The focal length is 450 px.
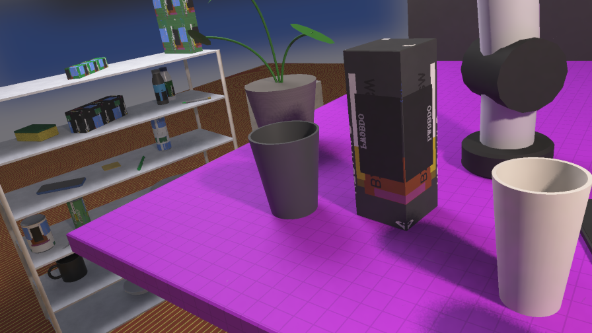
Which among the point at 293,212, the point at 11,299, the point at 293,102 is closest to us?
the point at 293,212

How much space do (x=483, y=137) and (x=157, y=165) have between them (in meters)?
1.256

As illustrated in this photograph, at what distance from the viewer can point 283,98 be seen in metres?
0.709

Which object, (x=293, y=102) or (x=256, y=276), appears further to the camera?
(x=293, y=102)

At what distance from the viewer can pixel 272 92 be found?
704mm

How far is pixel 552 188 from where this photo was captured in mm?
353

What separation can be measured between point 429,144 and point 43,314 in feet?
5.724

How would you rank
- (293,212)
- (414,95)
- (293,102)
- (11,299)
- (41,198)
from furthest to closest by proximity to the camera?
(11,299)
(41,198)
(293,102)
(293,212)
(414,95)

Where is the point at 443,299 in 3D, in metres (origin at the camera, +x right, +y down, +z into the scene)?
(0.125, 0.113, 0.382)

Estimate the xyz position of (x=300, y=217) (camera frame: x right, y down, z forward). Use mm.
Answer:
(5, 62, 543)

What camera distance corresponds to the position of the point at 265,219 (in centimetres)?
55.3

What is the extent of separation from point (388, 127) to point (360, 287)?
0.160 meters

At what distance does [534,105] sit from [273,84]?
0.391m

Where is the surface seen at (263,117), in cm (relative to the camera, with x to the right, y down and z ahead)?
(-5.3, -8.0, 73.7)

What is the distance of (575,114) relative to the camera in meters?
0.751

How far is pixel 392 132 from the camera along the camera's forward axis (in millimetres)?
452

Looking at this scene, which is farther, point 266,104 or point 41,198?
point 41,198

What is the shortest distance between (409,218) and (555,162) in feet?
0.559

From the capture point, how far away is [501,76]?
0.513 meters

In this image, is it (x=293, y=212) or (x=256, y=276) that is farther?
(x=293, y=212)

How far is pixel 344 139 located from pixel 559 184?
456mm

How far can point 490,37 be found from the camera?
52.8 centimetres

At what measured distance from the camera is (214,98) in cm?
169.4
